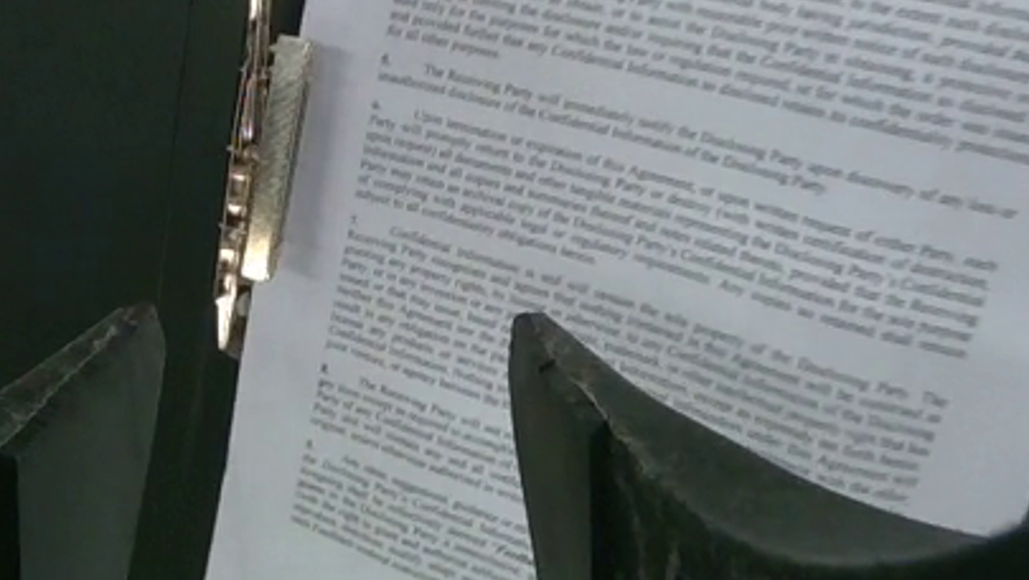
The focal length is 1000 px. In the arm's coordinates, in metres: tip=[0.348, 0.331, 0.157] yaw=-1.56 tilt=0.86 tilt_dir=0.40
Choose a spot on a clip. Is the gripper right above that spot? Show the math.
Clip: at (273, 90)
Going straight down, the gripper lands at: (546, 233)
Gap right in the image ≈ -0.074 m
Gap up in the image ≈ 0.040 m
Image right, in the arm's axes = (cos(yaw), sin(yaw)) = (cos(-1.56), sin(-1.56)) = (0.011, -1.000)
Image up, in the arm's axes = (-sin(yaw), cos(yaw)) = (1.000, 0.011)
Move = gap right * image right + gap up * image up = -0.074 * (0.011, -1.000) + 0.040 * (1.000, 0.011) = (0.039, 0.074) m
New position = tip + move = (0.348, 0.331) + (0.039, 0.074) = (0.387, 0.405) m
Length of the move = sqrt(0.039^2 + 0.074^2) = 0.084 m
Lined up (within 0.02 m)? 0.084 >= 0.02, so no
